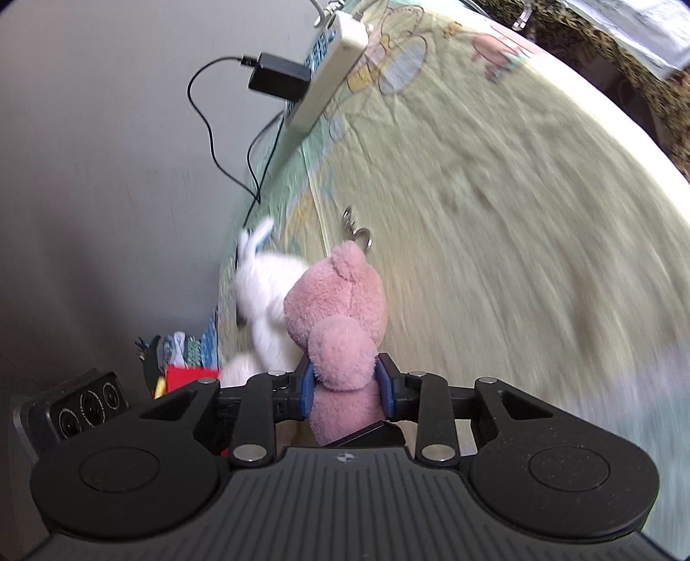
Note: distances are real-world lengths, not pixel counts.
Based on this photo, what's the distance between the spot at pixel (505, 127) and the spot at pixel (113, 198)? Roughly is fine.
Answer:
777 millimetres
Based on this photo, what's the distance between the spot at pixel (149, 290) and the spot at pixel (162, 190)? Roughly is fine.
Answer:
422 millimetres
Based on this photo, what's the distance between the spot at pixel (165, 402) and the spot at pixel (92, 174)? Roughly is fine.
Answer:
727 millimetres
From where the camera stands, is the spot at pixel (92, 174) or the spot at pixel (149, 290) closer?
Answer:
the spot at pixel (92, 174)
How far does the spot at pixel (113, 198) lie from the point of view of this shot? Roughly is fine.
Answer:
585 millimetres
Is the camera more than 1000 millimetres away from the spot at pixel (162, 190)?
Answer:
no
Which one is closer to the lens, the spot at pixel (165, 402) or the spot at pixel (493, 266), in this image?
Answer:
the spot at pixel (165, 402)
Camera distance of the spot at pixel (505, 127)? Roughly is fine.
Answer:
142 millimetres
